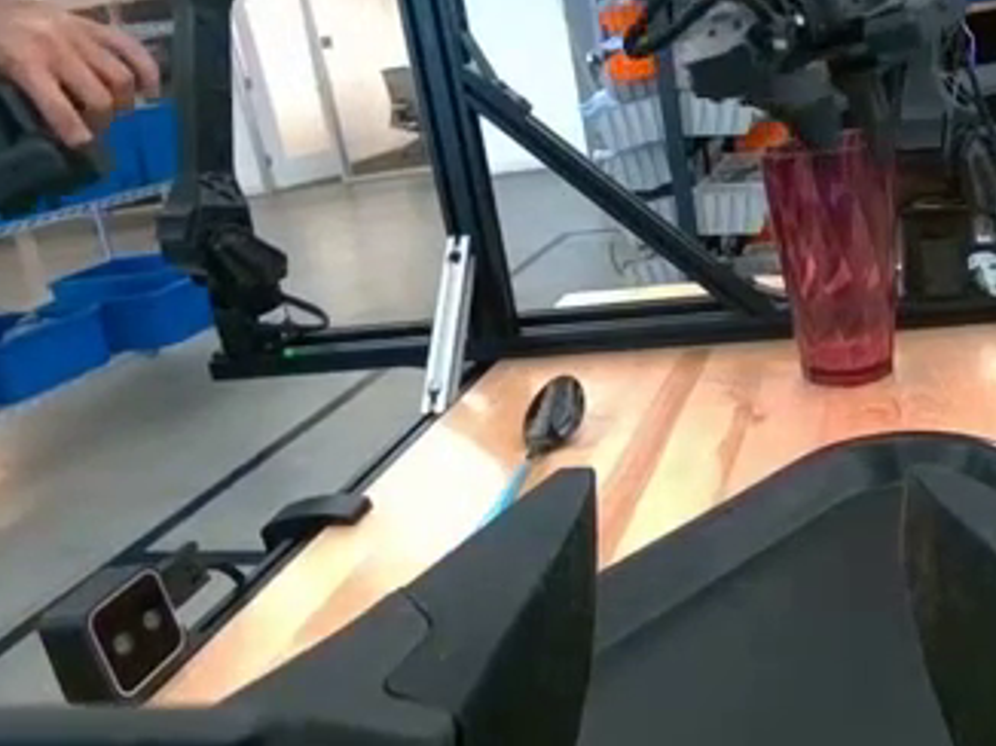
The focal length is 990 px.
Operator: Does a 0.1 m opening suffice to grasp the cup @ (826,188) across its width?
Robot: Yes
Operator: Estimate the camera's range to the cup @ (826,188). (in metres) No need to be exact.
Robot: About 0.60 m
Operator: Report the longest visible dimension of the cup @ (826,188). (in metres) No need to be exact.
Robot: About 0.16 m
